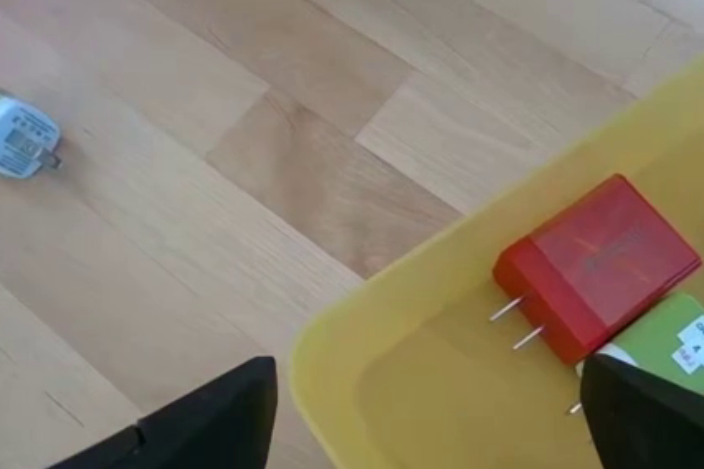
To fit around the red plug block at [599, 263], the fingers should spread 5.9 cm.
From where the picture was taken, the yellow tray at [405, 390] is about 20.3 cm away.
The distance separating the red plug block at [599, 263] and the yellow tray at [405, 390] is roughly 8.4 cm.
